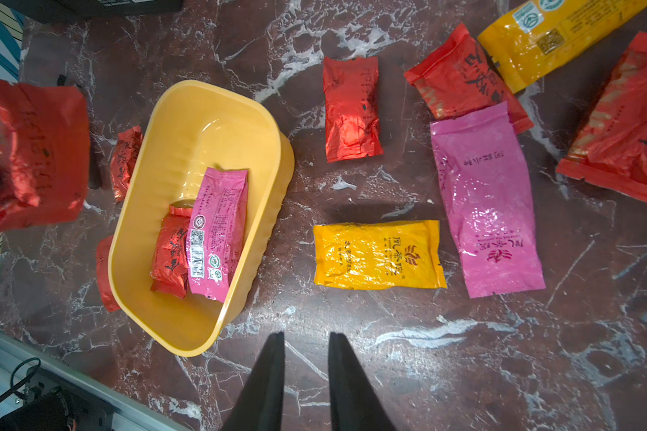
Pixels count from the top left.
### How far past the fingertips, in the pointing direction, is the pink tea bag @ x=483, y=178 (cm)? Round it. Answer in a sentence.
In the gripper's forward direction, the gap from the tips to the pink tea bag @ x=483, y=178 measures 12 centimetres.

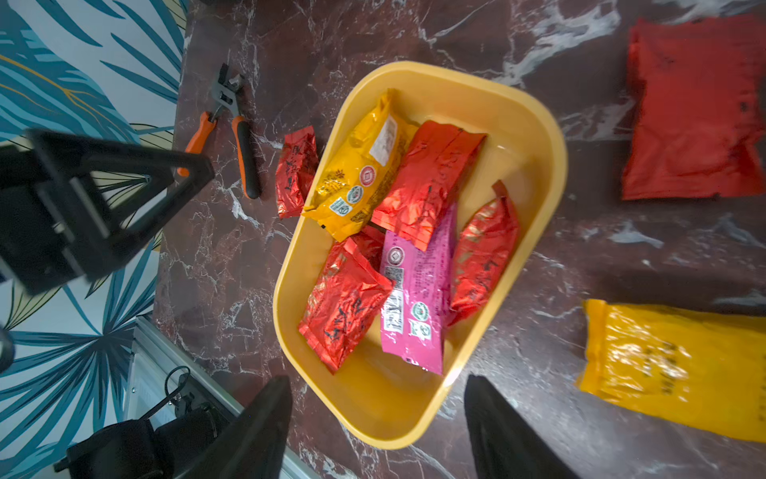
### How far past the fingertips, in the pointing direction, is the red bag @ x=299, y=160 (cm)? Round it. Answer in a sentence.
In the gripper's forward direction, the gap from the tips to the red bag @ x=299, y=160 measures 22 centimetres.

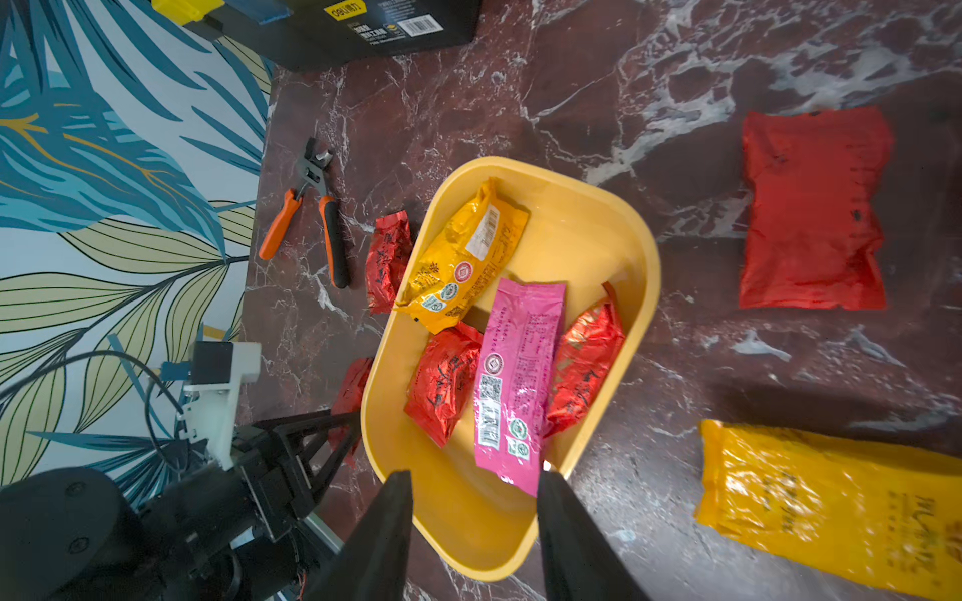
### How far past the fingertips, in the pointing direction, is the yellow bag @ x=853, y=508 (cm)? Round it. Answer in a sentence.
In the gripper's forward direction, the gap from the tips to the yellow bag @ x=853, y=508 measures 3 centimetres.

